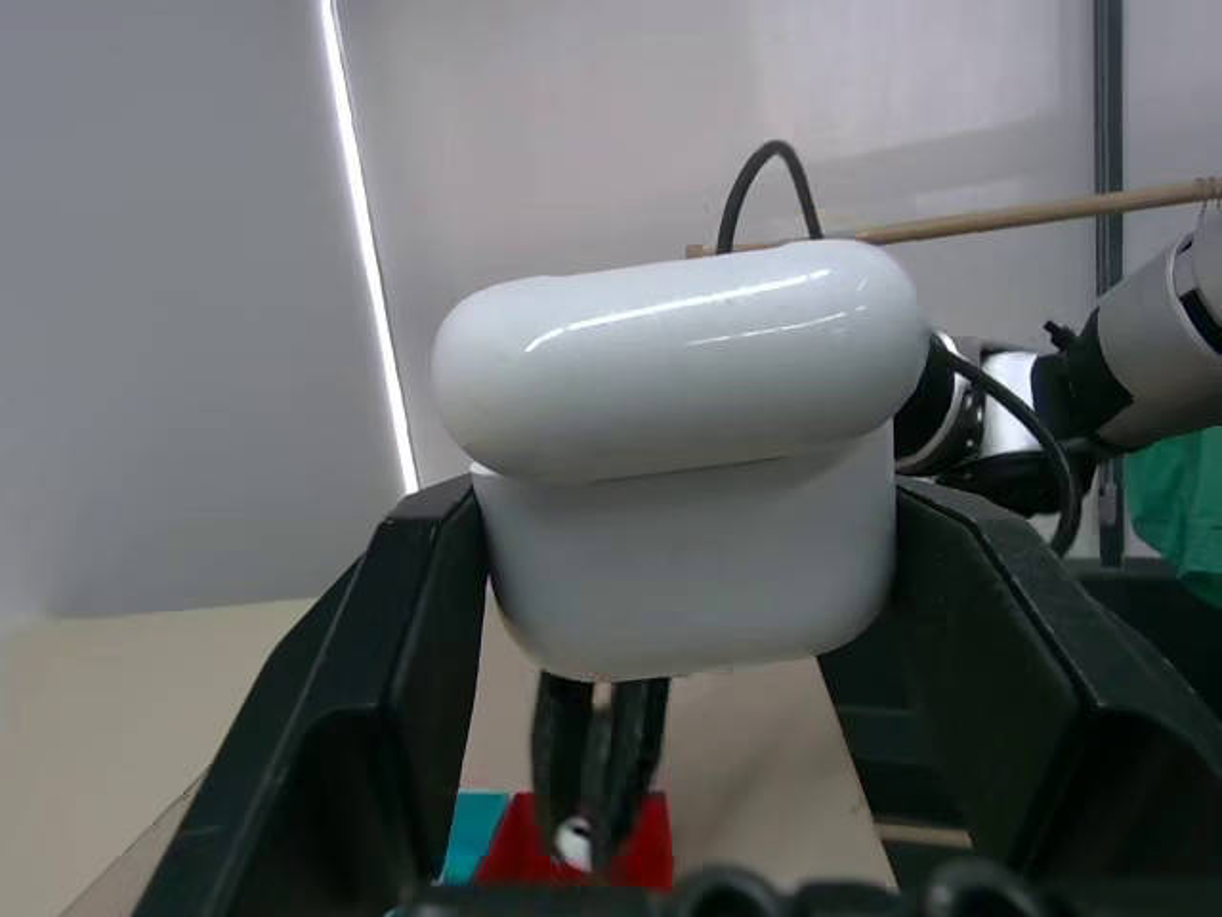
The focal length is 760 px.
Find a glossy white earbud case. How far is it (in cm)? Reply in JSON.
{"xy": [678, 470], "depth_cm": 8.6}
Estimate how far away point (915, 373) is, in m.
0.08
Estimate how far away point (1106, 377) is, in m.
0.30
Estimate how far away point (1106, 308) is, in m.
0.30
